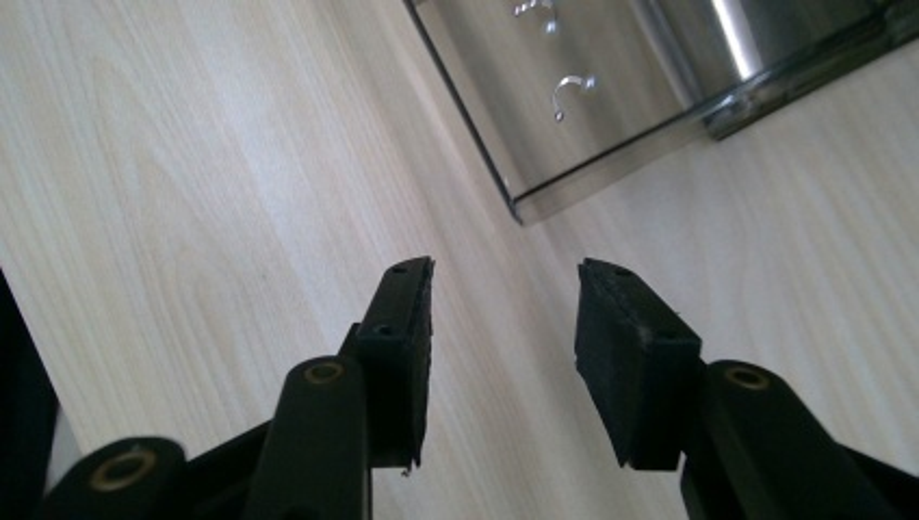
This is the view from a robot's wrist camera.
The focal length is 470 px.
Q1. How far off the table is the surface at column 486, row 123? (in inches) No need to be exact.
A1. 0 inches

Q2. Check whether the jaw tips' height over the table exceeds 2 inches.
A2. yes

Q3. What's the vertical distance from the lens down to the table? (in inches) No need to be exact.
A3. 7 inches

